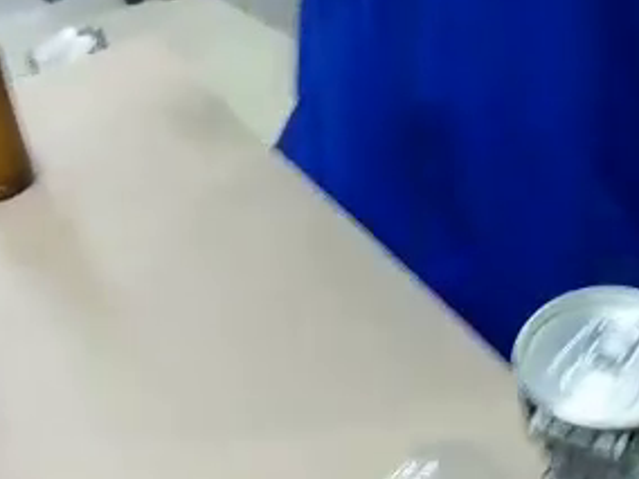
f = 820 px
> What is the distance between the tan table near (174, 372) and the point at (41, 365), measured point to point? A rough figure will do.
Measured in 3D, the distance from the tan table near (174, 372) to the point at (41, 365) is 8cm.
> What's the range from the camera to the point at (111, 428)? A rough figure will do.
The distance between the lens and the point at (111, 428) is 37cm.
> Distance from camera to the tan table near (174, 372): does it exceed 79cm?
no
